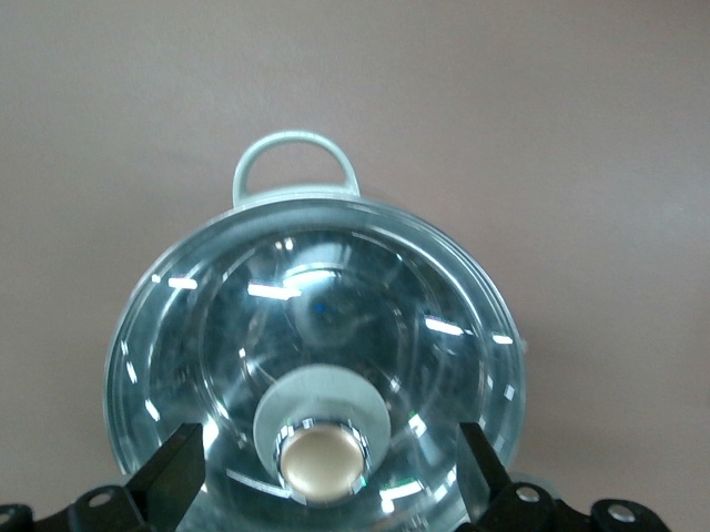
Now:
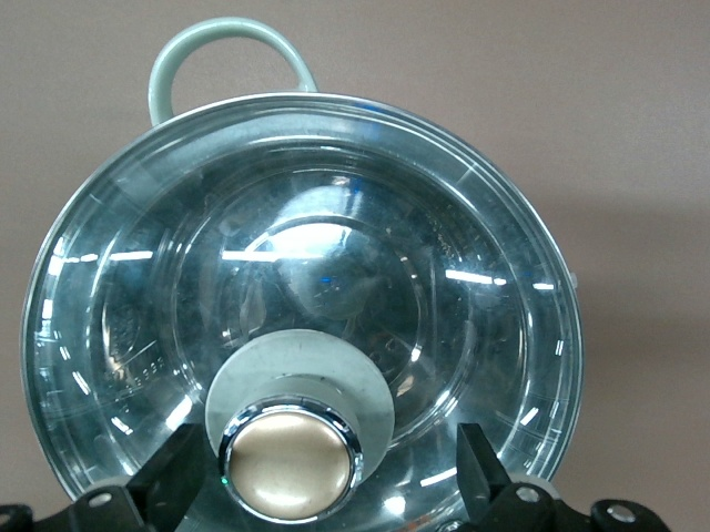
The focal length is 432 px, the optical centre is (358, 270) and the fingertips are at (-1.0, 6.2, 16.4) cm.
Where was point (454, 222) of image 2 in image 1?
[436, 284]
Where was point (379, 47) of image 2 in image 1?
[396, 135]
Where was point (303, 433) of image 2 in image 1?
[334, 441]
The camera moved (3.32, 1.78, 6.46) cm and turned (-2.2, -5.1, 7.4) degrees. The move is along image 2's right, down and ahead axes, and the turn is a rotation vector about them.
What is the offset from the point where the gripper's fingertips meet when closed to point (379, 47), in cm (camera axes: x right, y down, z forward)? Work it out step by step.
Same point in image 1: (396, 135)
Lens distortion: small
Without the rotation = (396, 135) rotated by (2.2, 5.1, -7.4) degrees = (416, 109)
Shift in y = 109 - 47 = 62 px
Pixels from centre = 109 - 270 = -161 px
Depth = (focal length · move down - pixels from centre · move ahead) / shift = (432 · 1.78 - (-161) · 6.46) / 62 = (768.96 - (-1040.06)) / 62 = 1809.02 / 62 = 29.2 cm
Right of the camera ≈ 1.5 cm
Down from the camera ≈ -15.3 cm
From the fingertips = (right, down, depth) - fingertips = (1.5, -15.3, 29.2) - (-1.0, 6.2, 16.4) = (2.5, -21.5, 12.8) cm
Between the fingers? no
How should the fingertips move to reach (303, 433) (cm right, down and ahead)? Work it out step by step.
Same point in image 1: (334, 441)
Lens distortion: small
Without the rotation = (334, 441) rotated by (2.2, 5.1, -7.4) degrees = (393, 421)
Shift in x = 393 - 303 = 90 px
Pixels from centre = 393 - 358 = 35 px
Depth = (focal length · move right - pixels from centre · move ahead) / shift = (432 · 3.32 - 35 · 6.46) / 90 = (1434.24 - 226.1) / 90 = 1208.14 / 90 = 13.4 cm
Right of the camera = (x - centre x) · depth / focal length = (303 - 358) · 13.4 / 432 = -1.7 cm
Down from the camera = (y - centre y) · depth / focal length = (433 - 270) · 13.4 / 432 = 5.1 cm
From the fingertips = (right, down, depth) - fingertips = (-1.7, 5.1, 13.4) - (-1.0, 6.2, 16.4) = (-0.7, -1.1, -3.0) cm
Between the fingers? maybe
